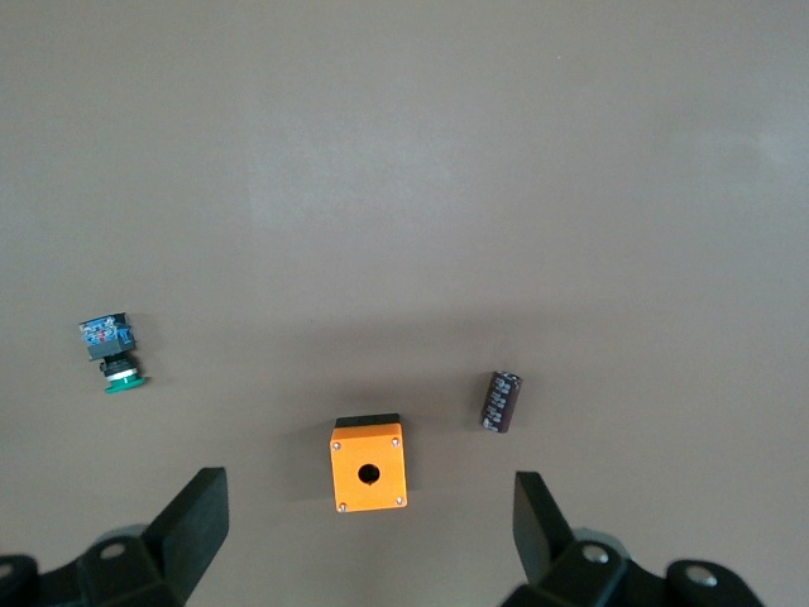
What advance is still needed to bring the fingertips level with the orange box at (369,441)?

31.1 centimeters

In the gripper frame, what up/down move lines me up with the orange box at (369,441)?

11.2 centimeters down

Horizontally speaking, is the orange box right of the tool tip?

nope

